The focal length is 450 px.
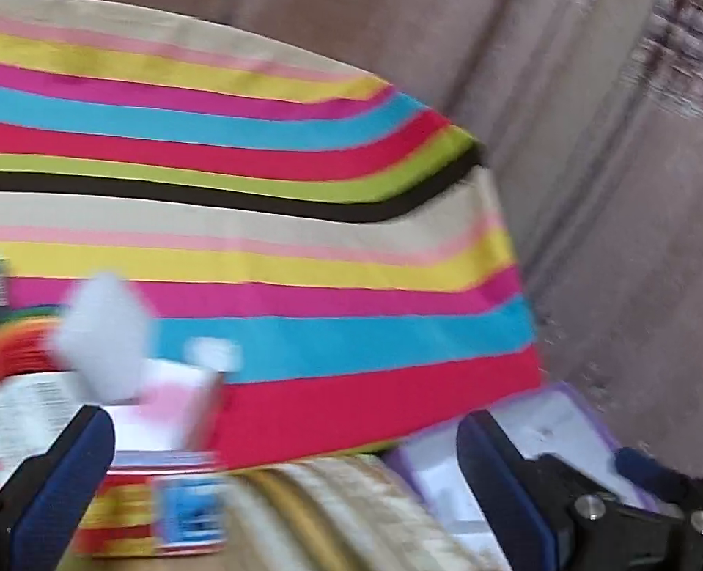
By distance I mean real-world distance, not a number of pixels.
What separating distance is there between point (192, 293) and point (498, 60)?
66.7 cm

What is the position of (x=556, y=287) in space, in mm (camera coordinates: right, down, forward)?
(539, 5, 1091)

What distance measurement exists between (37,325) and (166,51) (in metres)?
0.52

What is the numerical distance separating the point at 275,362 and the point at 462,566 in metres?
0.20

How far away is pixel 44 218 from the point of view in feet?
1.07

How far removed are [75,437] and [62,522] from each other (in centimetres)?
2.1

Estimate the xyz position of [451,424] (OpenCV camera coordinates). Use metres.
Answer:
(0.087, 0.116, 0.362)

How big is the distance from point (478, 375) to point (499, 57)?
57.1 cm

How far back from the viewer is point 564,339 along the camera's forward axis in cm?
109.4

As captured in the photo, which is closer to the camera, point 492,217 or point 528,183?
point 492,217

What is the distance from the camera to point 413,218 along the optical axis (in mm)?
609

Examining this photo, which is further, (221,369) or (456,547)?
(221,369)

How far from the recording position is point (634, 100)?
0.88 metres

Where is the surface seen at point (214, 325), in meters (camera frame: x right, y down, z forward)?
(-0.103, 0.031, 0.330)

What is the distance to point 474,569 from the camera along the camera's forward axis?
191mm

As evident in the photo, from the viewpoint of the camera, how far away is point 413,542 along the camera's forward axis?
0.651 ft

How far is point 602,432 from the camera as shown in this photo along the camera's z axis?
458mm

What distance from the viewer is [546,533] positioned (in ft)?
0.22

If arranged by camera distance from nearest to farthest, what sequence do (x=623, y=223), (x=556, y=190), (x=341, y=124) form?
(x=341, y=124)
(x=623, y=223)
(x=556, y=190)

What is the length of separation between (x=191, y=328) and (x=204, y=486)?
0.19 metres

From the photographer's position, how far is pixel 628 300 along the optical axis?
0.97 metres

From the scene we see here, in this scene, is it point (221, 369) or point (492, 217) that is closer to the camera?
point (221, 369)

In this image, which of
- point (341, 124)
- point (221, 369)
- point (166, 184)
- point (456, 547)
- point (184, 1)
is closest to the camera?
point (456, 547)
